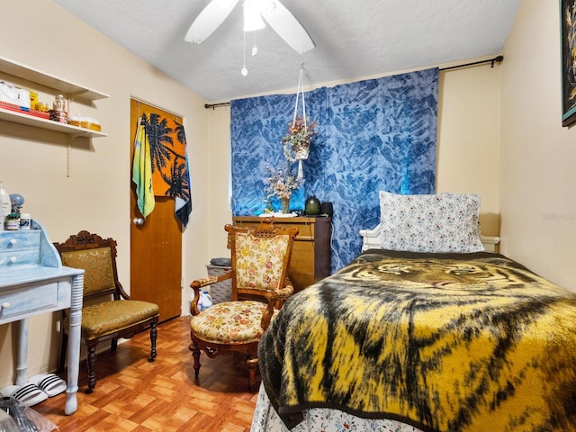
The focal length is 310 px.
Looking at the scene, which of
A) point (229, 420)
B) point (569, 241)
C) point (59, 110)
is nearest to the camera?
point (569, 241)

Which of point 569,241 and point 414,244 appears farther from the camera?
point 414,244

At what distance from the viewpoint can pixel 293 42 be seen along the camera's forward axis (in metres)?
2.19

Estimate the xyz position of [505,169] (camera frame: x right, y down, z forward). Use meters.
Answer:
(1.80, -0.38, 2.56)

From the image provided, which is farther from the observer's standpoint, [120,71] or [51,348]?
[120,71]

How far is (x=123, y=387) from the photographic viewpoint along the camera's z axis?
2029mm

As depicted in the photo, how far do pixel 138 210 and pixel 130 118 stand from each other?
33.6 inches

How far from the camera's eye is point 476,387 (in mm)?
885

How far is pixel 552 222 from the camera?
1.61m

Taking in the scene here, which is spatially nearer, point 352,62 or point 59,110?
point 59,110

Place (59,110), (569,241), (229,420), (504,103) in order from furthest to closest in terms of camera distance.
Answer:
(504,103) > (59,110) > (229,420) > (569,241)

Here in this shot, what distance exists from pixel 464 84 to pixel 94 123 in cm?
318

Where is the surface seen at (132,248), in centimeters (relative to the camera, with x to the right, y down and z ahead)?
(-147, 31, 291)

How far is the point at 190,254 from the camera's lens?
3641 mm

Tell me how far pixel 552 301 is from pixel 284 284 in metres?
1.68

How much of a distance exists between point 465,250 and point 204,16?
7.94 feet

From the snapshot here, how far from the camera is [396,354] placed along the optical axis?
981mm

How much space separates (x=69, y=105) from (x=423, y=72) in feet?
9.88

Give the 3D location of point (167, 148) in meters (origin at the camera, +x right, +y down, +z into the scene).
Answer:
(-1.27, -0.72, 3.26)

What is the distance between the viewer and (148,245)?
10.1ft

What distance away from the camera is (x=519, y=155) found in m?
2.18

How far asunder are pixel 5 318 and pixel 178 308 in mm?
2112

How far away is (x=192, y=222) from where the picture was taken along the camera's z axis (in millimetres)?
3666
